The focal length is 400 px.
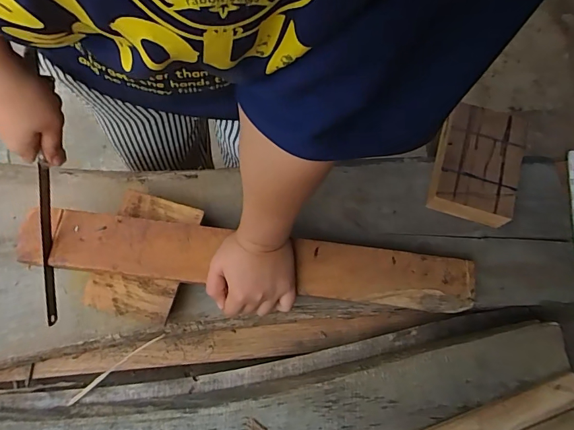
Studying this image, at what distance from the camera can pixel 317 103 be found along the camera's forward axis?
21.4 centimetres

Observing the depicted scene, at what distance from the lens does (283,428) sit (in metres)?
0.480

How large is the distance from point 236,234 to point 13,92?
255mm

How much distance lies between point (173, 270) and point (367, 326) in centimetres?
28.0

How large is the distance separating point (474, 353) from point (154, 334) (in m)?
0.407

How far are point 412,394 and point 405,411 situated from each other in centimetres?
2.2

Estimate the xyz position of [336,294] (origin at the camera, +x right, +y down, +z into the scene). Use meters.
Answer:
(0.062, 0.098, 0.499)

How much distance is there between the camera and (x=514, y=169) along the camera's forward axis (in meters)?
0.560

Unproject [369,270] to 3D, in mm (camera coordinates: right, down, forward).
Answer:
(104, 70, 512)

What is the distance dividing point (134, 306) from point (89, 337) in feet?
0.285

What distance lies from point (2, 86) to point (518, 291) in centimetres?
64.7

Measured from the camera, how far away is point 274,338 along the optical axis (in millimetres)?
565

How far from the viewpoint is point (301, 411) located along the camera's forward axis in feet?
1.587

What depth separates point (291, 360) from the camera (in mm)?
523

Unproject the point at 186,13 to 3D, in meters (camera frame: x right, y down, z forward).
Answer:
(-0.038, -0.076, 0.153)

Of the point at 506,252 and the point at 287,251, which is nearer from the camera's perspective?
the point at 287,251

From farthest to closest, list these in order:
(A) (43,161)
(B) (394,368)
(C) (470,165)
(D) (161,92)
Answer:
(C) (470,165)
(B) (394,368)
(A) (43,161)
(D) (161,92)

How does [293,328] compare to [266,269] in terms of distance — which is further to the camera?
[293,328]

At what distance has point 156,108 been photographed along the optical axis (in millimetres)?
479

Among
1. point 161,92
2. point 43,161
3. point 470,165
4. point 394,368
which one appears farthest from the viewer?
point 470,165

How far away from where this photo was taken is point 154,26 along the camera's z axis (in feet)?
0.527

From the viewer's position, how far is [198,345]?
1.813 ft

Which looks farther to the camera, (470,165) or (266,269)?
(470,165)
